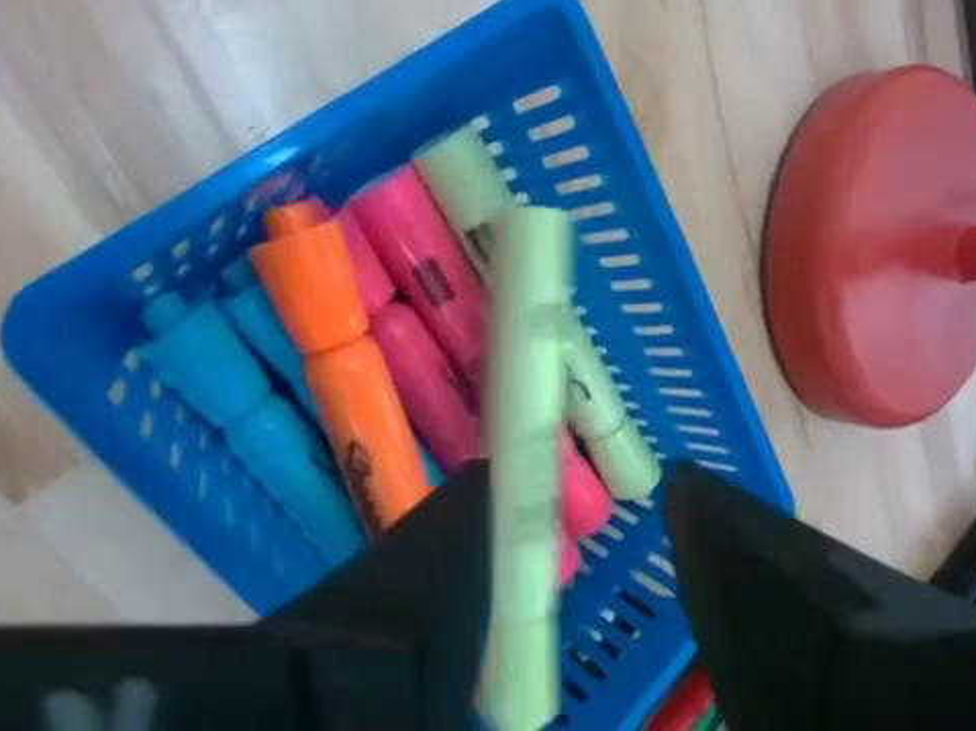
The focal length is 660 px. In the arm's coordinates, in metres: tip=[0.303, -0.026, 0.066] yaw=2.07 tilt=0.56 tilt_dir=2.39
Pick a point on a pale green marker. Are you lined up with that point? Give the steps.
Pale green marker: at (529, 303)
Going straight down, the gripper lands at: (437, 407)
Gap right in the image ≈ 0.014 m
Gap up in the image ≈ 0.025 m
Image right, in the arm's axes = (cos(yaw), sin(yaw)) = (cos(2.07), sin(2.07)) = (-0.479, 0.878)
Image up, in the arm's axes = (-sin(yaw), cos(yaw)) = (-0.878, -0.479)
Move = gap right * image right + gap up * image up = 0.014 * (-0.479, 0.878) + 0.025 * (-0.878, -0.479) = (-0.029, 0.000) m
New position = tip + move = (0.303, -0.026) + (-0.029, 0.000) = (0.274, -0.026) m
Distance to move = sqrt((-0.029)^2 + 0.000^2) = 0.029 m
Lined up (within 0.02 m)? 0.029 >= 0.02, so no
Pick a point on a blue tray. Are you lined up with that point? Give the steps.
Blue tray: at (654, 303)
Going straight down, the gripper lands at: (437, 407)
Gap right in the image ≈ 0.051 m
Gap up in the image ≈ 0.024 m
Image right, in the arm's axes = (cos(yaw), sin(yaw)) = (cos(2.07), sin(2.07)) = (-0.479, 0.878)
Image up, in the arm's axes = (-sin(yaw), cos(yaw)) = (-0.878, -0.479)
Move = gap right * image right + gap up * image up = 0.051 * (-0.479, 0.878) + 0.024 * (-0.878, -0.479) = (-0.046, 0.033) m
New position = tip + move = (0.303, -0.026) + (-0.046, 0.033) = (0.257, 0.007) m
Distance to move = sqrt((-0.046)^2 + 0.033^2) = 0.057 m
Lined up (within 0.02 m)? 0.057 >= 0.02, so no
